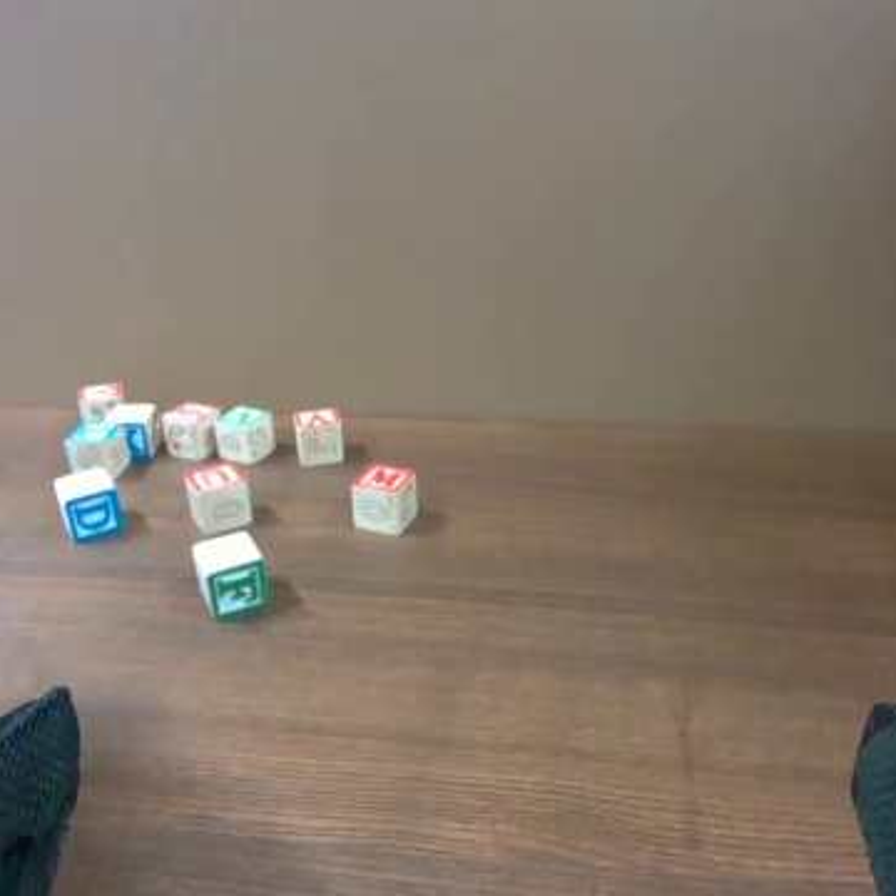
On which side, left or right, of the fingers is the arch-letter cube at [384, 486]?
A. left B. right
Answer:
A
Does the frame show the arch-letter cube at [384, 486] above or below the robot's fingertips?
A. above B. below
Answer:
A
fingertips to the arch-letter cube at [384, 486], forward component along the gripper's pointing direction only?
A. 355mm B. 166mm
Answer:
A
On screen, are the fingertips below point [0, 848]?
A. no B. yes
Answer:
A
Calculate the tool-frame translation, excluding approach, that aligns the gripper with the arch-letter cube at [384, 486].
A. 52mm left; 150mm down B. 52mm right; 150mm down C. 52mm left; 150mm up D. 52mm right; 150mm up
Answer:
A
